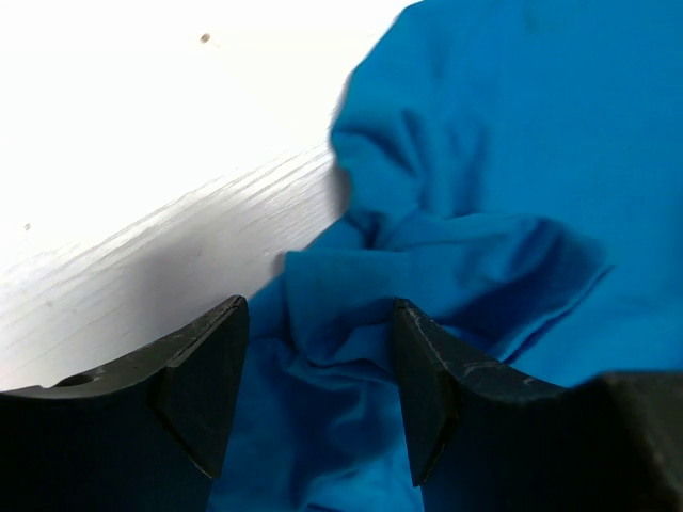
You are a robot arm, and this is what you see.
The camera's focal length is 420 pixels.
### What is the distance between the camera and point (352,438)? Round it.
~16 centimeters

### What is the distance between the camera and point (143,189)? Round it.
~15 centimeters

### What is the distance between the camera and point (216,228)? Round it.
~16 centimeters

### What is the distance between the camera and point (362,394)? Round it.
~16 centimeters

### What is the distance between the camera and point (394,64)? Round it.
~16 centimeters

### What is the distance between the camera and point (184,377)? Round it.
~9 centimeters

